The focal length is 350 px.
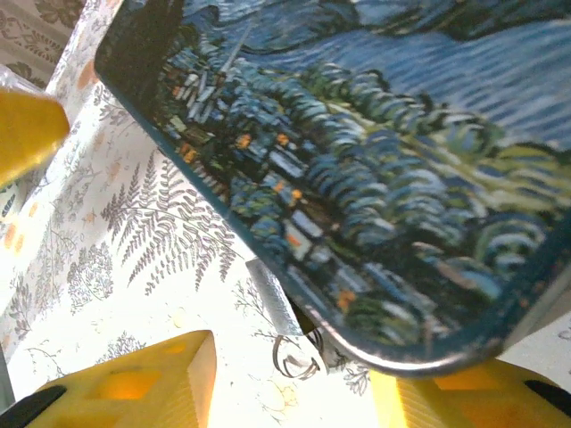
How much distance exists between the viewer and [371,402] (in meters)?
0.11

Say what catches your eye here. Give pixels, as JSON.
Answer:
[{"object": "small metal ring", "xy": [294, 358]}, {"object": "bright metal strip", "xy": [269, 295]}]

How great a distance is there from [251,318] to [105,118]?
0.868 feet

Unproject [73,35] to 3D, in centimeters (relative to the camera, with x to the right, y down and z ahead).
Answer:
(-30.1, -25.0, 48.2)

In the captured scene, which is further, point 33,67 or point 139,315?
point 33,67

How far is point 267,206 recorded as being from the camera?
6.1 centimetres

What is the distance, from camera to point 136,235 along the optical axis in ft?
0.75

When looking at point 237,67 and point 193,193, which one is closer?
point 237,67

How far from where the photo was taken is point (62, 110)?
14.3 cm

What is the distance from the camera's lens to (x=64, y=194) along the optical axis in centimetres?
32.8

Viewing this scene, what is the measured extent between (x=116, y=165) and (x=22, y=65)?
1.358 feet

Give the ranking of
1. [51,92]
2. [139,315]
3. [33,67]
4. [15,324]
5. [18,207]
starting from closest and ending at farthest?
1. [139,315]
2. [15,324]
3. [18,207]
4. [51,92]
5. [33,67]

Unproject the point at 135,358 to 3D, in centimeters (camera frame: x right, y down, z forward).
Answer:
(-3.3, 3.1, 7.5)

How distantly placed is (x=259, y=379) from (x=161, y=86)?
0.11m

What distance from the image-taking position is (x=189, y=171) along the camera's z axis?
0.08m

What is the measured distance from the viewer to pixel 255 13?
0.262 feet

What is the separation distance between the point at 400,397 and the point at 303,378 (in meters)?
0.07

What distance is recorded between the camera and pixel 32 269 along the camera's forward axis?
32.4cm
